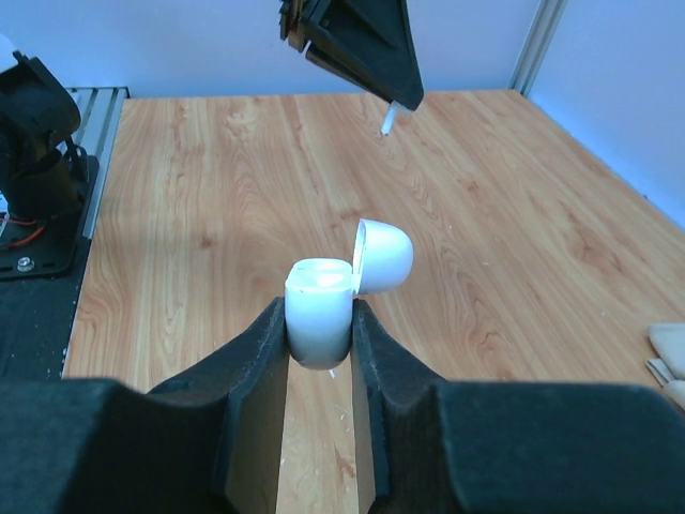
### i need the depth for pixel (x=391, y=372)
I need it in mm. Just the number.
83

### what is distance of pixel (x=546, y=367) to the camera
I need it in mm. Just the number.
372

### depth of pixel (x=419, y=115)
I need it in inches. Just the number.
27.4

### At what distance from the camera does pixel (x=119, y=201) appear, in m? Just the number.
0.476

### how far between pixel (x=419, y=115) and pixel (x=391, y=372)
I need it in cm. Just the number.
67.6

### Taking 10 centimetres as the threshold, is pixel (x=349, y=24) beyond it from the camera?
Yes

